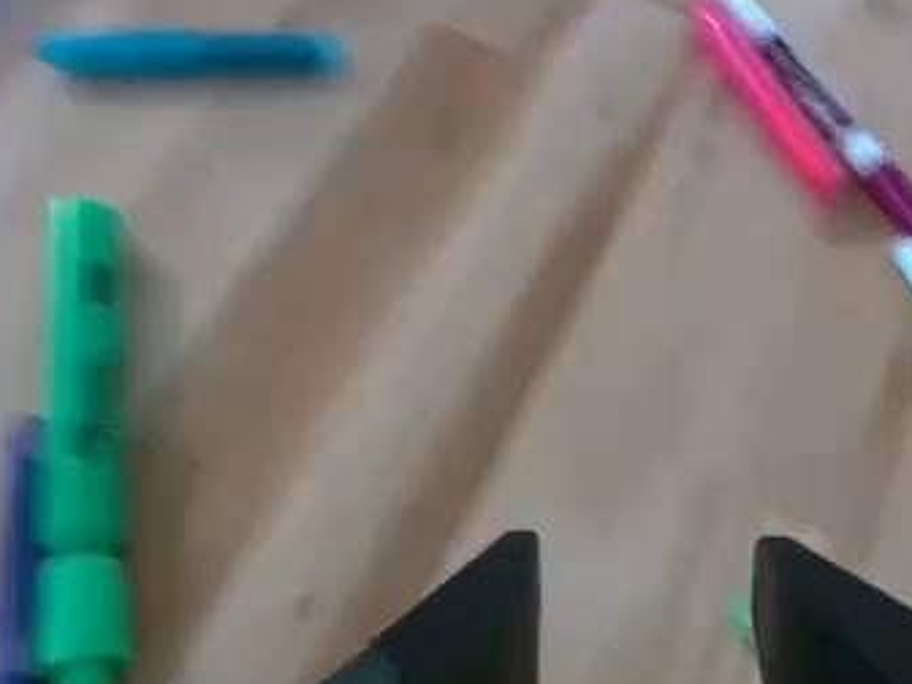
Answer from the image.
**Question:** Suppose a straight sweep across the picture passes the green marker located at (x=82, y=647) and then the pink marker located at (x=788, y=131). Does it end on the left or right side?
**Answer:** right

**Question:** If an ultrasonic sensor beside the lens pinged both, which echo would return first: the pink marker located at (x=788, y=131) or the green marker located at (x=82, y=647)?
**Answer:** the green marker

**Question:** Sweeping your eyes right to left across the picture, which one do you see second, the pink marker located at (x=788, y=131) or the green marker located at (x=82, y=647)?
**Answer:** the green marker

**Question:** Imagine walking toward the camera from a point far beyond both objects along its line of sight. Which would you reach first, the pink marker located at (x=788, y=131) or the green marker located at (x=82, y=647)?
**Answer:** the pink marker

